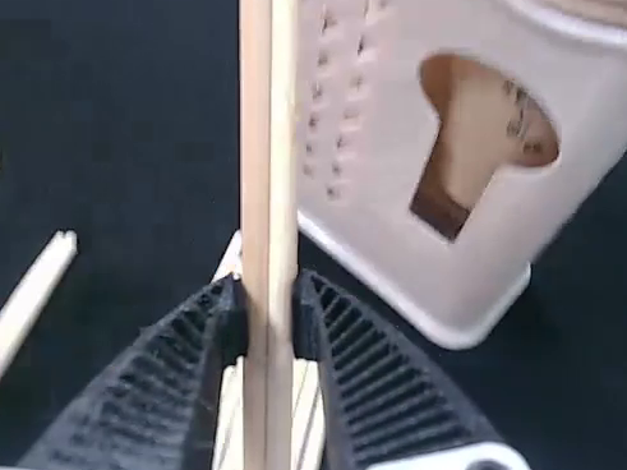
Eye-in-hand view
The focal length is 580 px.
Prompt: is the camera less than 0.06 m away from the surface at (284, 231)
Write 1 for yes and 0 for no.
Response: 0

Prompt: Estimate how far from the lens the surface at (561, 22) is.
Response: That's 0.148 m.

Prompt: Between the surface at (118, 173) and the surface at (44, 291), which is at greater depth?
Response: That's the surface at (118, 173).

Prompt: Estimate, in the real 3D scene, the distance from the surface at (561, 22) to the surface at (44, 291).
Response: Around 0.226 m.

Prompt: Work out how far the surface at (284, 231) is from the surface at (75, 222).
Response: My estimate is 0.181 m.

Prompt: From the camera, how far is the surface at (313, 159)?
Response: About 0.258 m.

Prompt: depth from camera for the surface at (75, 222)
Response: Depth: 0.278 m.

